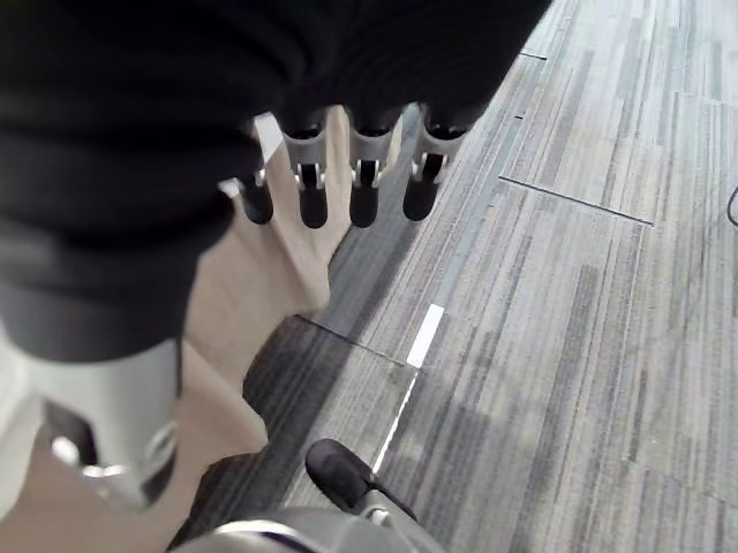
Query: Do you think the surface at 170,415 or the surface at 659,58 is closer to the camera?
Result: That would be the surface at 170,415.
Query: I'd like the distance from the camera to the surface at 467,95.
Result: It's about 8.3 centimeters away.
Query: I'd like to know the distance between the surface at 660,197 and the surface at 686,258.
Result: Close to 13.9 centimeters.
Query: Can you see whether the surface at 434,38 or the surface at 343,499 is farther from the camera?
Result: The more distant is the surface at 343,499.
